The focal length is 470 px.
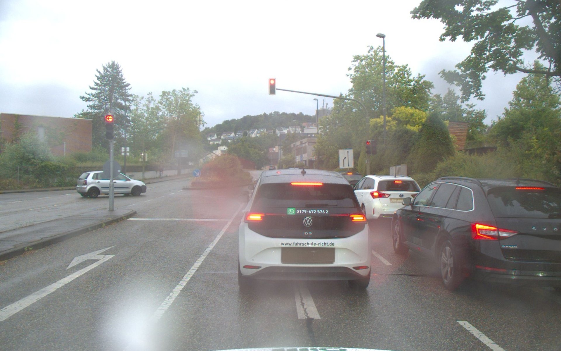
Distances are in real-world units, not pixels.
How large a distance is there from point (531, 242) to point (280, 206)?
2945mm

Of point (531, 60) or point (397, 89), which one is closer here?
point (531, 60)

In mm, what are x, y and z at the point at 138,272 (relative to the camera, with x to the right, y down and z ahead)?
(-2227, 1449, 7190)

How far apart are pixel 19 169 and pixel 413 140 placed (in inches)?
1266

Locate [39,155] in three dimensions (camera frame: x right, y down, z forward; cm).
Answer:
(-2139, -139, 4101)

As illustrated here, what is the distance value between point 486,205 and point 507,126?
1982 cm

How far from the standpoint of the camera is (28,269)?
7422 millimetres

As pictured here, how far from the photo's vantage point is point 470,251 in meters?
5.77

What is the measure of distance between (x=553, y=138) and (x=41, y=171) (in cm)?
3964

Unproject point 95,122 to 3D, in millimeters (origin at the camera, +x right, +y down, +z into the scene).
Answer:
(-32075, -8074, 79999)

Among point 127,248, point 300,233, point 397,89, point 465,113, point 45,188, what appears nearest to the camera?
point 300,233

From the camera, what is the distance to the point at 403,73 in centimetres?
5732

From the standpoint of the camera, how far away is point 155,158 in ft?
215

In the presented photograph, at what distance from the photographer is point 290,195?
5.82 m

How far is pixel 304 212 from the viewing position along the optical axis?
5766mm

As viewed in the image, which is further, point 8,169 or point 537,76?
point 8,169

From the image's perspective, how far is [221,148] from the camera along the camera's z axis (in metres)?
35.7

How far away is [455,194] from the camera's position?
6.86 m

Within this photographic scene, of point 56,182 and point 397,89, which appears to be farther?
point 397,89

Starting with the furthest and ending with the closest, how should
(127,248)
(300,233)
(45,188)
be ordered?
(45,188)
(127,248)
(300,233)

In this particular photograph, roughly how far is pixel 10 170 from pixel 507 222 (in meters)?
42.6

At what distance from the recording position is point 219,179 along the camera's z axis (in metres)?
36.4

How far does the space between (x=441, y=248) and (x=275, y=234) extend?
2075mm
